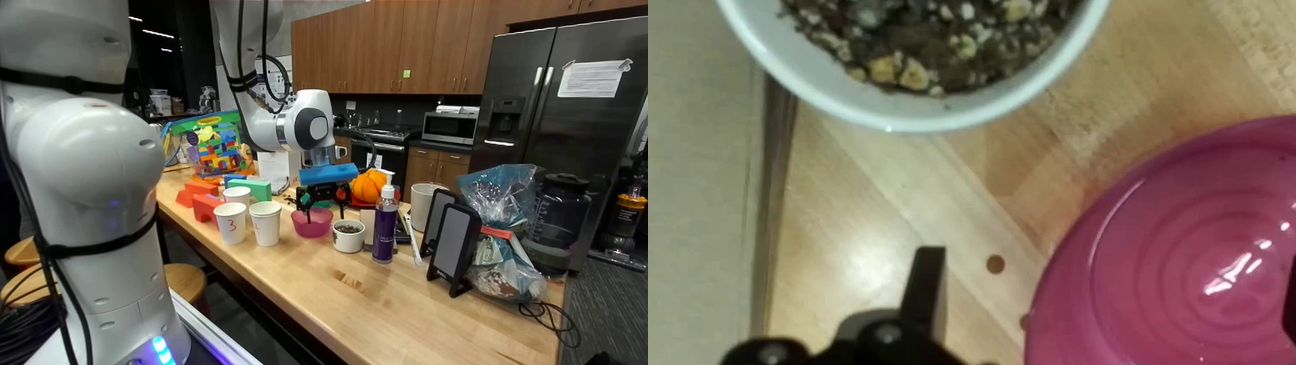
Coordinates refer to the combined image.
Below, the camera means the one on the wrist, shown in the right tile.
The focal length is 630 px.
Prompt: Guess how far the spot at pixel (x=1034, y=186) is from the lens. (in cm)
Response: 18.5 centimeters or so.

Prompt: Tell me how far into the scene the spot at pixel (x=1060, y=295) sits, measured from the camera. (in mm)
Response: The spot at pixel (x=1060, y=295) sits about 187 millimeters away.

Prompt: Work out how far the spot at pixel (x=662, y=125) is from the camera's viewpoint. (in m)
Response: Looks like 0.182 meters.

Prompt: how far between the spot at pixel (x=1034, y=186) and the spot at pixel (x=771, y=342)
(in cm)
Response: Around 9.7 centimeters, point to point.

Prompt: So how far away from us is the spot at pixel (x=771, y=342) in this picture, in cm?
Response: About 10.7 centimeters from the camera.

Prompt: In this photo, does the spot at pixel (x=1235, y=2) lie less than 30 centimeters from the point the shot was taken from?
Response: yes

